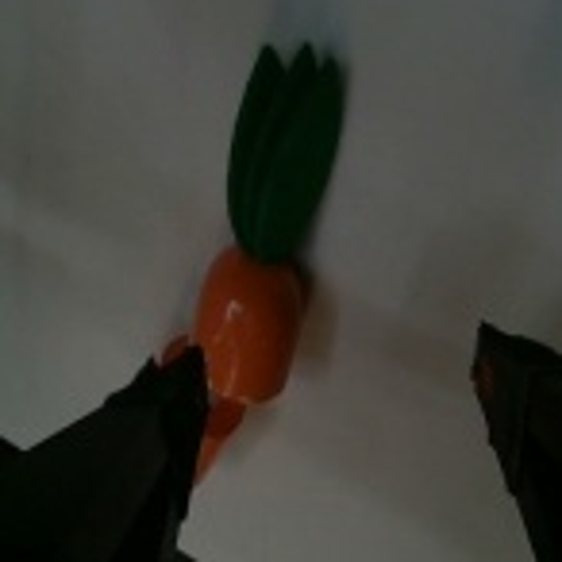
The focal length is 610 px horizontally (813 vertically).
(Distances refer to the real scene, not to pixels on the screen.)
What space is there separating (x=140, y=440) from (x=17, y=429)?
0.278 m

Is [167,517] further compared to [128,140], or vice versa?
[128,140]

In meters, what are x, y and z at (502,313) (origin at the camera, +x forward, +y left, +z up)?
(0.203, -0.076, -0.008)

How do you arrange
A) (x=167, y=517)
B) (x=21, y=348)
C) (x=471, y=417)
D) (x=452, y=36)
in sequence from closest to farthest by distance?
(x=167, y=517), (x=452, y=36), (x=471, y=417), (x=21, y=348)

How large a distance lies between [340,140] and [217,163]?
49mm

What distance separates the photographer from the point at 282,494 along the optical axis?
0.921 ft

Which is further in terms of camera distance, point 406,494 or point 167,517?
point 406,494

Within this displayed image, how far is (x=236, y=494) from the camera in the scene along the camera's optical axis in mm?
294

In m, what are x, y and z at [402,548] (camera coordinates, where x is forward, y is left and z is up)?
(0.261, -0.053, -0.088)

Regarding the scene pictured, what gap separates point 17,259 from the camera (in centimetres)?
29.1

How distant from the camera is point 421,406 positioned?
23.0 cm

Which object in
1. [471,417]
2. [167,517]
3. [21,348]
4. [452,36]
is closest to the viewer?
[167,517]

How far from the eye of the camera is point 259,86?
18.6 centimetres

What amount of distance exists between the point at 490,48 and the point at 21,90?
0.603 feet

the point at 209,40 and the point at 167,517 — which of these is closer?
the point at 167,517

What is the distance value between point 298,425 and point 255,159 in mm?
105

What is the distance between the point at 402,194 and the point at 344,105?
0.029 metres

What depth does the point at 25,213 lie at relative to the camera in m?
0.277

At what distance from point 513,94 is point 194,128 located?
0.112 meters

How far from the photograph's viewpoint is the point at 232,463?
0.287m

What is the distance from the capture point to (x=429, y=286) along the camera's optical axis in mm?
211

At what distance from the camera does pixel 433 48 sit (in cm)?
18.1

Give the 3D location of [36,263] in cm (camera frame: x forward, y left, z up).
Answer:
(28.7, 11.4, 0.6)
